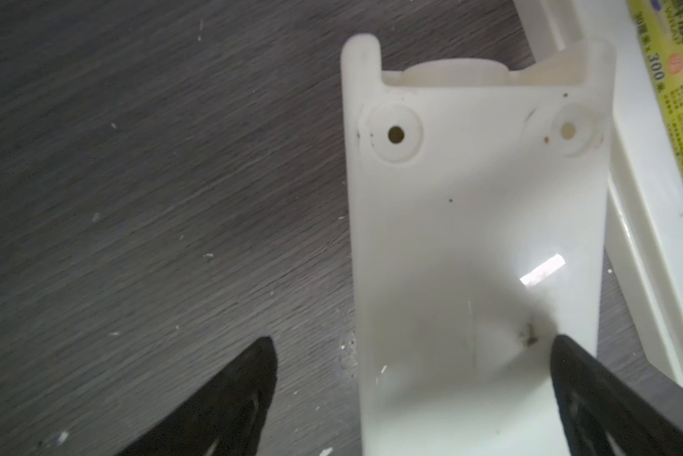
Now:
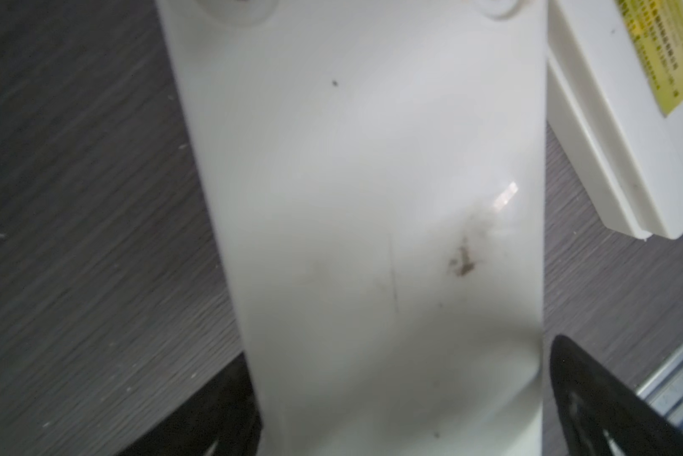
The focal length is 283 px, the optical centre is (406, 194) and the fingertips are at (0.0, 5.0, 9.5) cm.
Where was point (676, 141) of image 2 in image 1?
out of view
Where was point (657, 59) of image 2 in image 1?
out of view
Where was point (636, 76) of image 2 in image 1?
out of view
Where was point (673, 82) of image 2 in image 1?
out of view
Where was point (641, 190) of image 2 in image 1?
out of view
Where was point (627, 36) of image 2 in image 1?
out of view
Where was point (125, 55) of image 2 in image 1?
[324, 150]
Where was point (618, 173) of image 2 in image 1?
[670, 324]
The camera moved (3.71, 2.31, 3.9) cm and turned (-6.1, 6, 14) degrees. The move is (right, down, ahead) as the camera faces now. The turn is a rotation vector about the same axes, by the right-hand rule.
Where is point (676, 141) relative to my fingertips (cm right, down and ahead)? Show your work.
Match in image 1: out of view, so can't triangulate
Estimated depth ≈ 12.0 cm
Right of the camera ≈ 11.5 cm
Down from the camera ≈ -2.1 cm
Offset = (right, down, depth) - fingertips = (11.5, -2.1, 12.0) - (0.0, 5.0, 9.5) = (11.5, -7.1, 2.5) cm
Would the fingertips close on that exact spot? no
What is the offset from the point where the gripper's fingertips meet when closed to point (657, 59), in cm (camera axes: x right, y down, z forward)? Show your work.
Match in image 1: out of view, so can't triangulate
Estimated depth ≈ 11.0 cm
Right of the camera ≈ 9.8 cm
Down from the camera ≈ -4.9 cm
Offset = (right, down, depth) - fingertips = (9.8, -4.9, 11.0) - (0.0, 5.0, 9.5) = (9.8, -9.9, 1.5) cm
Would the fingertips close on that exact spot? no
